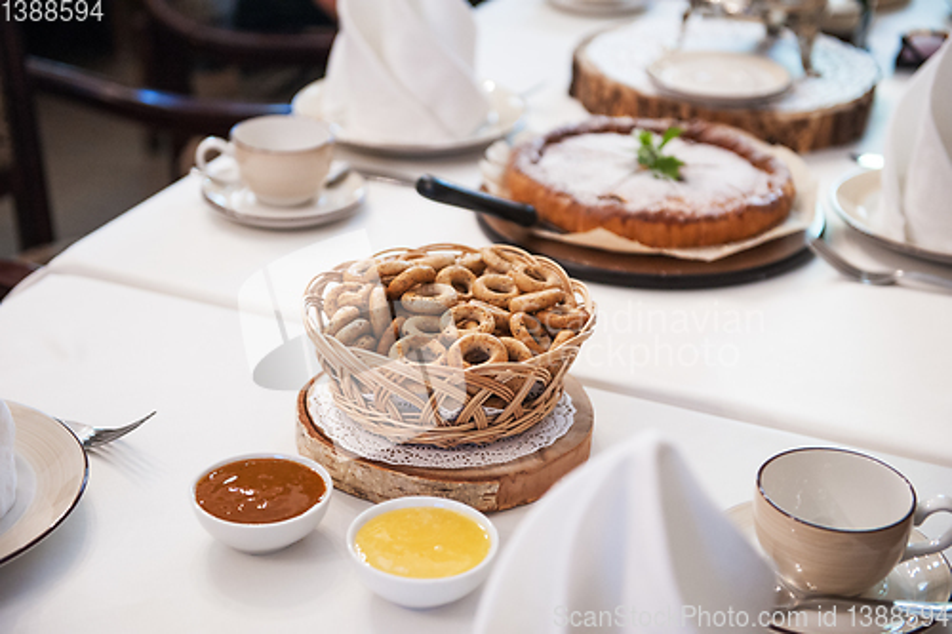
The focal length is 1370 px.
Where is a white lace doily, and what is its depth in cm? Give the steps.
Location: (429, 454)
Endpoints: (315, 423), (564, 435)
Size in the image = √((564 − 315)² + (435 − 423)²) = 249 px
Real size ≈ 17.3 cm
Distance = focal length × real size ÷ size in the image = 1370 × 17.3 ÷ 249 = 95.2 cm
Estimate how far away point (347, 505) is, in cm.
93.8
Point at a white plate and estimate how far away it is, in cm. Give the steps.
Location: (478, 139)
Endpoints: (292, 109), (518, 124)
Size in the image = √((518 − 292)² + (124 − 109)²) = 226 px
Real size ≈ 26.1 cm
Distance = focal length × real size ÷ size in the image = 1370 × 26.1 ÷ 226 = 158.2 cm
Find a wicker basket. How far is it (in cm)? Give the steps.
Location: (440, 385)
Endpoints: (322, 366), (562, 381)
Size in the image = √((562 − 322)² + (381 − 366)²) = 240 px
Real size ≈ 16.1 cm
Distance = focal length × real size ÷ size in the image = 1370 × 16.1 ÷ 240 = 91.9 cm
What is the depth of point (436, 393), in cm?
90.4
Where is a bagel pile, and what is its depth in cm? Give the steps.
Location: (454, 307)
Endpoints: (322, 305), (587, 311)
Size in the image = √((587 − 322)² + (311 − 305)²) = 265 px
Real size ≈ 18.7 cm
Distance = focal length × real size ÷ size in the image = 1370 × 18.7 ÷ 265 = 96.7 cm
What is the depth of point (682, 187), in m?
1.317
